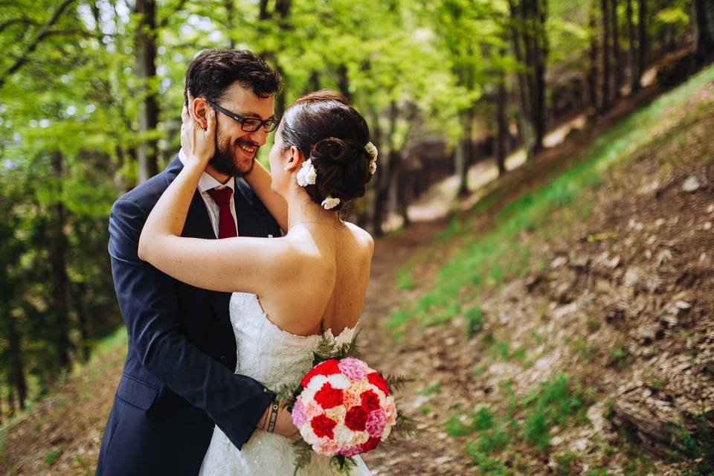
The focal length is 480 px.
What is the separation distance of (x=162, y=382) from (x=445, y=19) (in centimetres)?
1191

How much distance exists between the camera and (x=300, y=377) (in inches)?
85.5

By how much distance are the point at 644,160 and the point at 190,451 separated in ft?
23.7

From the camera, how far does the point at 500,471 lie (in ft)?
12.8

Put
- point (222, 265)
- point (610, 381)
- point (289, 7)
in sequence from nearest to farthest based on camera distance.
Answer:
point (222, 265) < point (610, 381) < point (289, 7)

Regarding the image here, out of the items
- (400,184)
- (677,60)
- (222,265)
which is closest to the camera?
(222,265)

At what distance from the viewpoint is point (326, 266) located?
2.01 m

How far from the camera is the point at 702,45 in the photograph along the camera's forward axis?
11312mm

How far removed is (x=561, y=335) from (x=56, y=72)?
8322mm

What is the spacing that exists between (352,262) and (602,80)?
1672 cm

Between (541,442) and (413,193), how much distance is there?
27476 millimetres

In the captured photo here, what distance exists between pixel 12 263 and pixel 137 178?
7063mm

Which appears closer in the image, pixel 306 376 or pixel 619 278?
pixel 306 376

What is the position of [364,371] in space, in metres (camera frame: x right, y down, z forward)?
(0.03, 0.56, 2.00)

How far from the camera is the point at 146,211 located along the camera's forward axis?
7.20 feet

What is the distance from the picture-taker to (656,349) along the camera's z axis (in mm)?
4145

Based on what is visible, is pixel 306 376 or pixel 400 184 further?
pixel 400 184

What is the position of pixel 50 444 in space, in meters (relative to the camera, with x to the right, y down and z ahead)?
(-3.37, 2.27, 5.28)

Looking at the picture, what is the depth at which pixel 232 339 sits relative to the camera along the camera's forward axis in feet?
7.70

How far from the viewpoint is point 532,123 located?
58.4 ft

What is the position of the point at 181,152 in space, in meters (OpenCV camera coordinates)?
(-0.91, -0.44, 2.49)

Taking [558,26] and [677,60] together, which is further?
[558,26]

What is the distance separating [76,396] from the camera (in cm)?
686
